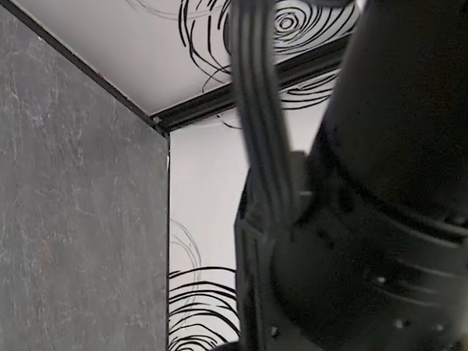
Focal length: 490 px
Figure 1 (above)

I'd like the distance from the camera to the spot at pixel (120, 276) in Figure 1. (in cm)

69.7 centimetres

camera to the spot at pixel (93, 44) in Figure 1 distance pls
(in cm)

77.7 centimetres

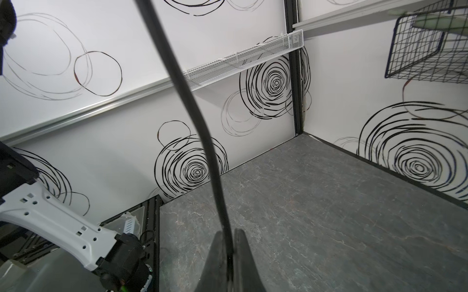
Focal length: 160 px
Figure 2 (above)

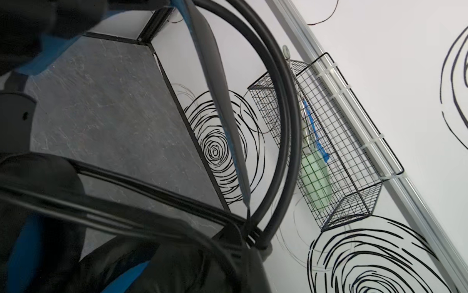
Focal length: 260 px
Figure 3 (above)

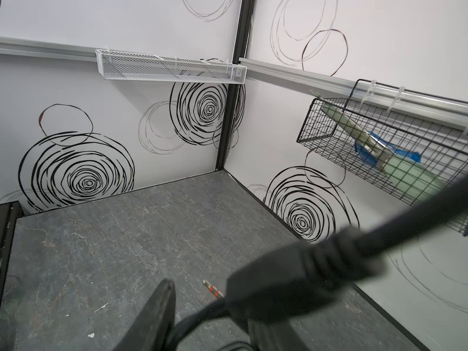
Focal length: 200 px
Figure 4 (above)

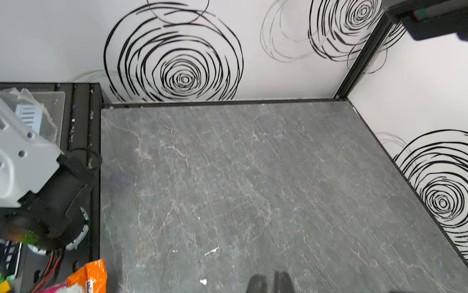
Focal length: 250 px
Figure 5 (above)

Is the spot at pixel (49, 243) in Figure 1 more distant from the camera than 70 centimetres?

no

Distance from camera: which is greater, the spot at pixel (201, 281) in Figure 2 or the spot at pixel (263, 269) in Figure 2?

the spot at pixel (263, 269) in Figure 2

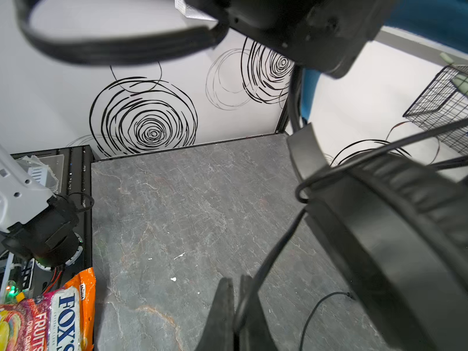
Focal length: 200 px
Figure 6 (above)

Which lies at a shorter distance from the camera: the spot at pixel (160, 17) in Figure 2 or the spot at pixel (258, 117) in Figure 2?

the spot at pixel (160, 17) in Figure 2

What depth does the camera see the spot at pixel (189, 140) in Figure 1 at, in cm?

96.2 centimetres

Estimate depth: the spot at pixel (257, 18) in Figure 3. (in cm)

13.4 centimetres

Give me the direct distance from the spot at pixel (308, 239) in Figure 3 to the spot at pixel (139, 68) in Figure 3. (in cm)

62.9 centimetres

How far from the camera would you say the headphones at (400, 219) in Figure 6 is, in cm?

8.5 centimetres

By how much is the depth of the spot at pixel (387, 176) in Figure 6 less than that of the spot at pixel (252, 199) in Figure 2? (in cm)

45.3 centimetres

